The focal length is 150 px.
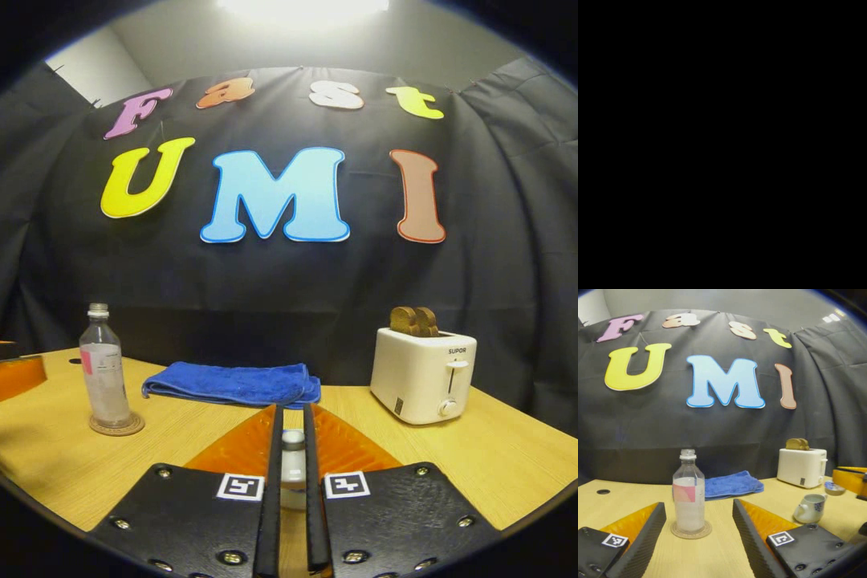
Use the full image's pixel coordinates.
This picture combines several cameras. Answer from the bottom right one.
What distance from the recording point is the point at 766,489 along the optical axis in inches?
21.54

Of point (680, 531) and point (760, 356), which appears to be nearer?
point (680, 531)

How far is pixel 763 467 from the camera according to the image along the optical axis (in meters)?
0.70

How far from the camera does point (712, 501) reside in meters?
0.45

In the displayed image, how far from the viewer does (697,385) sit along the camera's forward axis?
62.8cm

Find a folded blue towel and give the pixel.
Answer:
(731, 484)

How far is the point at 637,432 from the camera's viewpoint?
54.0 cm

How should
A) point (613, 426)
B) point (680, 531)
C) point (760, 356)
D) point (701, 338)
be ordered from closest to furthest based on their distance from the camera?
1. point (680, 531)
2. point (613, 426)
3. point (701, 338)
4. point (760, 356)

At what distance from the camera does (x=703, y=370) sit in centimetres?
64.1

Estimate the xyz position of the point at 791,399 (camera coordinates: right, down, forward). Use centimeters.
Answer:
(42.4, -23.1, 78.7)

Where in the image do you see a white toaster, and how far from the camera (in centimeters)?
(802,467), 52.6 centimeters

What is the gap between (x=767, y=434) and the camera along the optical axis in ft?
2.35

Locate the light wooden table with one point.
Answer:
(686,564)

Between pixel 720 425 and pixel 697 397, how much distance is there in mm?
172

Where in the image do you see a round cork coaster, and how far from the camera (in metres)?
(691, 532), 0.247 metres

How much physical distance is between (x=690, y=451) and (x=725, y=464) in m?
0.41

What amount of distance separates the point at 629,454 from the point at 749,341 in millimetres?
1018

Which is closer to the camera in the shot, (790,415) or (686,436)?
(686,436)

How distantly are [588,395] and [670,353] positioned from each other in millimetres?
492

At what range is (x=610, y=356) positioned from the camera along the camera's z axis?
50.6cm

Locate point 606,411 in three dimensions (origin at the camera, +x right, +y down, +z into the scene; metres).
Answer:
(-0.520, -0.126, 0.499)

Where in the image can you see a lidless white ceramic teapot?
[810, 508]
